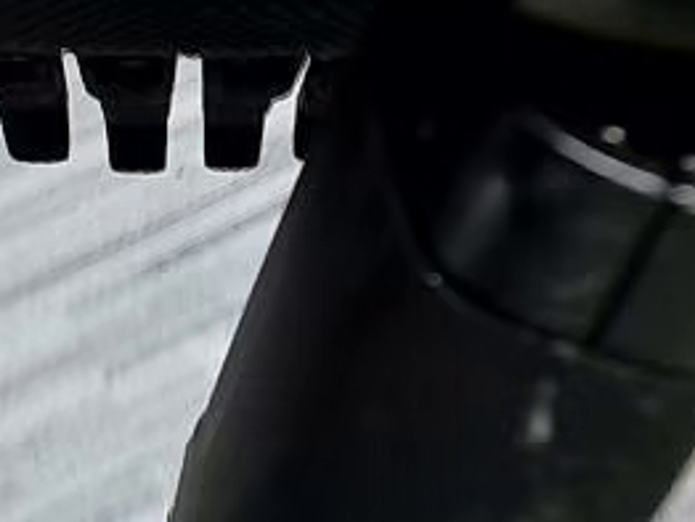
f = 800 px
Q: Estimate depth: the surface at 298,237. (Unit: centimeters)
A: 6.1 centimeters.
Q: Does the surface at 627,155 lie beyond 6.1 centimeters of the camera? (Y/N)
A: N.
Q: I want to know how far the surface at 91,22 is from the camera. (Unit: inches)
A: 2.9 inches.
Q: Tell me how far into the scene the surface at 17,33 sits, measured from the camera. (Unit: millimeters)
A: 73 millimeters.
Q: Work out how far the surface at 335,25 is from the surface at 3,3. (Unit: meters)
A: 0.029 meters.
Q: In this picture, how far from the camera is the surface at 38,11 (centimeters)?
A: 6.9 centimeters.
